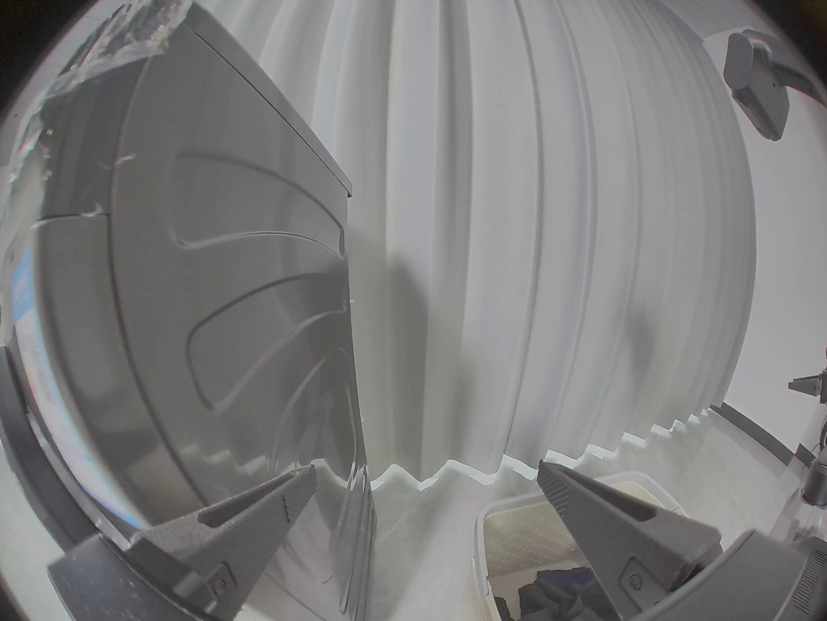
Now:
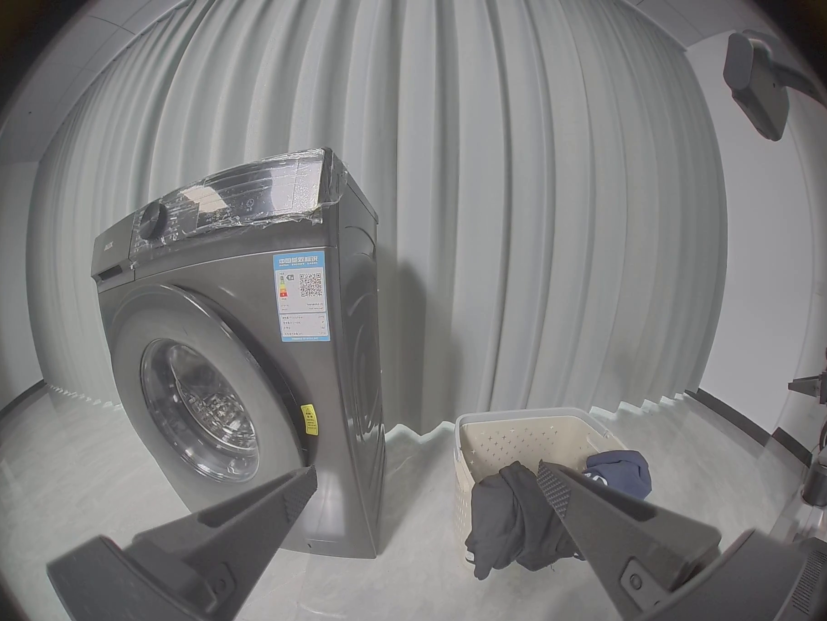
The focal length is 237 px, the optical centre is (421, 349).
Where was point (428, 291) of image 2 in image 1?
[431, 300]
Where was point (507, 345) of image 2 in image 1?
[533, 368]
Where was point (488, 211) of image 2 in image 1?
[513, 187]
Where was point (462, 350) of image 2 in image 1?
[475, 377]
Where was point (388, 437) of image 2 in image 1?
[378, 484]
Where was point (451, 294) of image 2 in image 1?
[462, 302]
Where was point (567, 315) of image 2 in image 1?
[608, 330]
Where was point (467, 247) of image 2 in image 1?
[485, 237]
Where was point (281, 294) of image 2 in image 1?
out of view
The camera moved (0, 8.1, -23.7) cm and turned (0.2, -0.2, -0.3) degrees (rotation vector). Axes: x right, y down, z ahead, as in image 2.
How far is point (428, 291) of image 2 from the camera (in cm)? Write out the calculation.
Match in image 1: (431, 300)
Lens distortion: small
Without the rotation = (431, 300) rotated by (-0.2, 0.2, 0.3) degrees = (432, 301)
Disparity in y = 301 − 291 = 10 px
Pixels from centre = 301 − 349 = -48 px
Depth = (focal length × move down − pixels from centre × move ahead) ÷ disparity = (237 × 8.1 − (-48) × (-23.7)) ÷ 10 = (1919.7 − 1137.6) ÷ 10 = 782.1 ÷ 10 = 78.2 cm
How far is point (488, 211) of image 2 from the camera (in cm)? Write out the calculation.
Match in image 1: (513, 187)
Lens distortion: too large to triangulate
Depth by eye ≈ 71.4 cm
